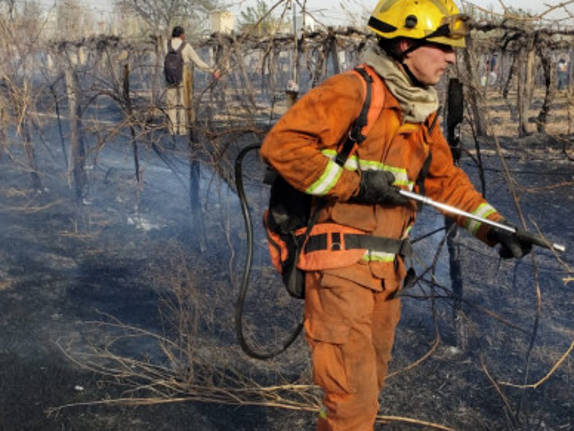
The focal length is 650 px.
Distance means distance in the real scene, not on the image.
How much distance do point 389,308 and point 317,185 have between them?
28.3 inches

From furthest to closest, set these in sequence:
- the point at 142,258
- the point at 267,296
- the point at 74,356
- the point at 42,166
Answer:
1. the point at 42,166
2. the point at 142,258
3. the point at 267,296
4. the point at 74,356

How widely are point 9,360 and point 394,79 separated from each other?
340cm

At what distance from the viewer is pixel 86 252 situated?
7226 millimetres

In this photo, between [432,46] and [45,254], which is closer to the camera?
[432,46]

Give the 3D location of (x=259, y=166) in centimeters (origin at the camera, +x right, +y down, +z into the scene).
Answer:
(-46, -88, 1178)

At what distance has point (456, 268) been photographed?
4.77m

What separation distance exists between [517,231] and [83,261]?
5.22 meters

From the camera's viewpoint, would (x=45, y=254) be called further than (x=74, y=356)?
Yes

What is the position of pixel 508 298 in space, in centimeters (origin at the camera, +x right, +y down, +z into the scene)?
(197, 74, 559)

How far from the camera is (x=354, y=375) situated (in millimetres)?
2592

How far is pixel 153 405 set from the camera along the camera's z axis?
4020mm

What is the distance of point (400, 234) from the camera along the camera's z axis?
110 inches

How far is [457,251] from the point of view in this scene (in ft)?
15.9

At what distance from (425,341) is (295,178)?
8.87 feet

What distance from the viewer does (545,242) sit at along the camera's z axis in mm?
2441

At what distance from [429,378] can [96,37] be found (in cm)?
2192

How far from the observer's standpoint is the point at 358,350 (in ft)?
8.58

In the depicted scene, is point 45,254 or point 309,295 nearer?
point 309,295

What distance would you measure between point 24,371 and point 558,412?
11.1 ft

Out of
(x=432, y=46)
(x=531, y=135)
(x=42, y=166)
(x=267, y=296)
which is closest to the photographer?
(x=432, y=46)

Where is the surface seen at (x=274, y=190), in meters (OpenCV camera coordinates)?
(-0.05, -0.11, 2.76)

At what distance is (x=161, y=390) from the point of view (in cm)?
425
